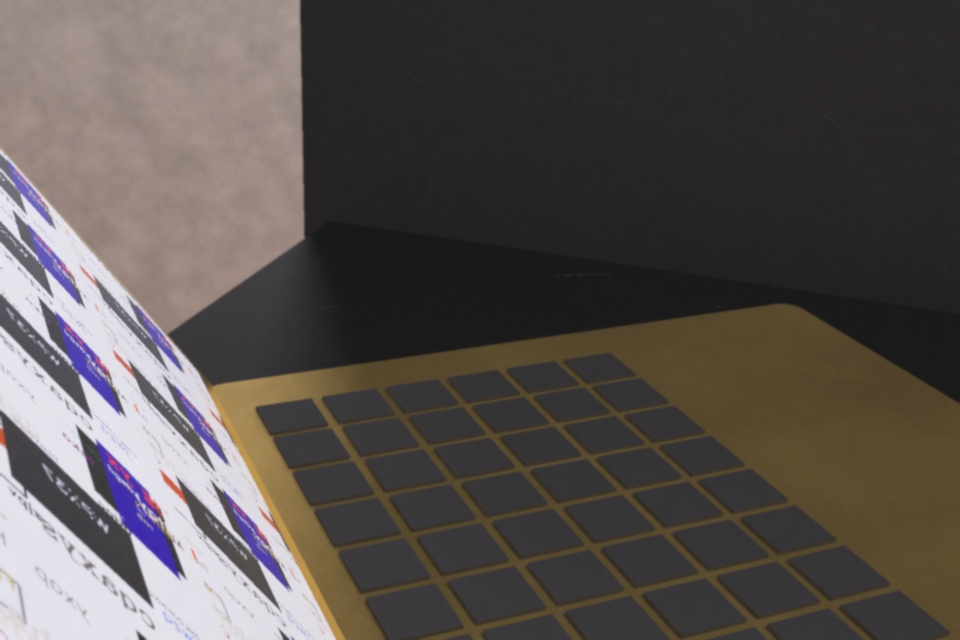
the surface at 176,431 camera range - 25.2 centimeters
the surface at 347,583 vs the surface at 661,293 nearer - The surface at 347,583
the surface at 661,293 to the surface at 176,431 dist - 26.1 centimeters
straight-line distance the surface at 532,398 to the surface at 347,583 - 10.3 centimeters
distance between the surface at 45,551 and the surface at 24,209 - 16.6 centimeters
camera range to the surface at 532,398 - 36.6 centimeters
measured depth of the surface at 45,551 - 12.9 centimeters
the surface at 106,566 depth (from camera) - 14.4 centimeters
